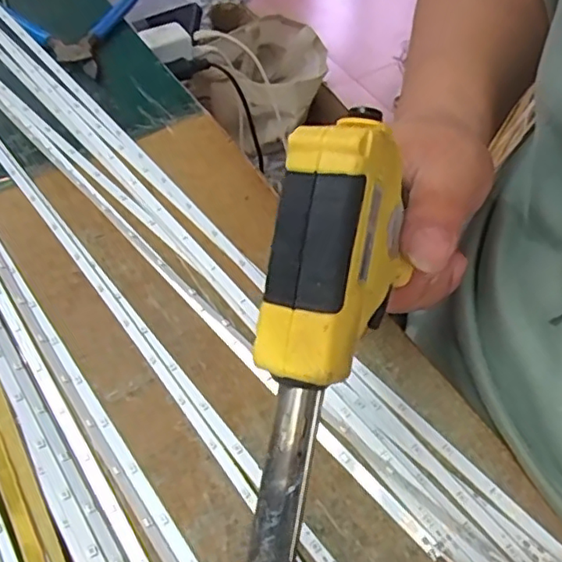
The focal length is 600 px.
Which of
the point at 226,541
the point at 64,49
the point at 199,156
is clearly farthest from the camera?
the point at 64,49

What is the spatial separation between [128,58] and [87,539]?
316 mm

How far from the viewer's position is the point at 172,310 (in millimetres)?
302

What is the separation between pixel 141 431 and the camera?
26.7 centimetres

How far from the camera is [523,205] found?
0.309 meters

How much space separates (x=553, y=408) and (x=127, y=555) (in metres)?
0.179

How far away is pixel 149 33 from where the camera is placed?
1.740ft

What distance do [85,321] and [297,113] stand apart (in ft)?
1.885

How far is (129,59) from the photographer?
16.31 inches

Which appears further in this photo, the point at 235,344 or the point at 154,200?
the point at 154,200

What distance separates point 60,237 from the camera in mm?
318

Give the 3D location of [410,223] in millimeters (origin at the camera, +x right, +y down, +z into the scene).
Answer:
(49, -22, 227)

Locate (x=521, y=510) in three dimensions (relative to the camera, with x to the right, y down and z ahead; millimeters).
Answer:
(100, 95, 252)

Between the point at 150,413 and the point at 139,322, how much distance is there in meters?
0.047

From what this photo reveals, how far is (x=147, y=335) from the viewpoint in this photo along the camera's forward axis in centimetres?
29.1

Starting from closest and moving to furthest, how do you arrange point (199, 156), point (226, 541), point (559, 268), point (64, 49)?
point (226, 541) → point (559, 268) → point (199, 156) → point (64, 49)

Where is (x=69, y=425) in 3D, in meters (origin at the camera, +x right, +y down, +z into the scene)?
(-0.093, 0.063, 0.263)

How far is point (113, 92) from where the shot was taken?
0.395 metres

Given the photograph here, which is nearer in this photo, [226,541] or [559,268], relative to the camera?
[226,541]

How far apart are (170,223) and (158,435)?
0.381ft

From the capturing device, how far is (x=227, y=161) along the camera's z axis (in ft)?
1.186

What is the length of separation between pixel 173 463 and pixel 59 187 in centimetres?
17.8

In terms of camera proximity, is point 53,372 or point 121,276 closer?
point 53,372
